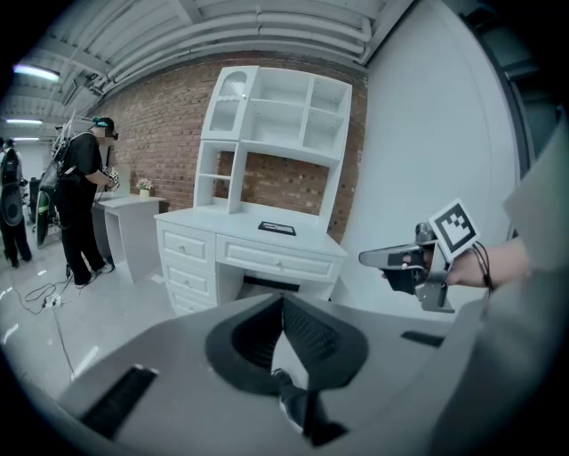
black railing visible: No
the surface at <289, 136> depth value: 99.2 centimetres
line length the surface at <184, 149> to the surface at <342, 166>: 156.3 centimetres
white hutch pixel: <277, 125>
